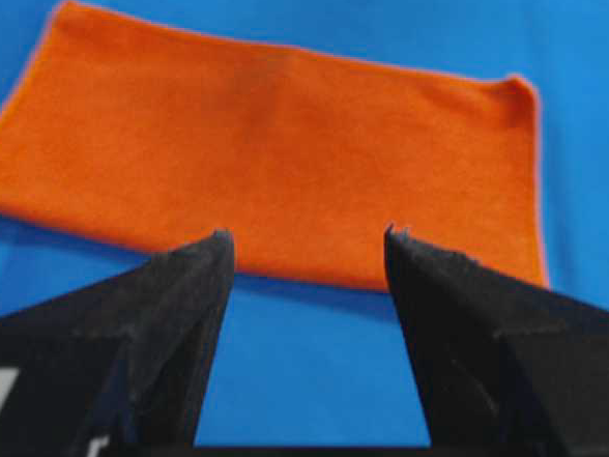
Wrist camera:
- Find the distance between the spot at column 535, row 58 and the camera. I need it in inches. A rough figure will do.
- 17 in.
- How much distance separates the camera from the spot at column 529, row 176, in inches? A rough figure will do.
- 15 in.
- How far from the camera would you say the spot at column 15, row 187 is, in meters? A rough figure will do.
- 0.34 m.
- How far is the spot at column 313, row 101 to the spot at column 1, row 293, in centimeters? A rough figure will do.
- 20 cm.
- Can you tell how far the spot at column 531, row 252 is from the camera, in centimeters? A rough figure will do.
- 35 cm.
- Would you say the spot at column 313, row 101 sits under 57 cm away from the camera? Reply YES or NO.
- YES.
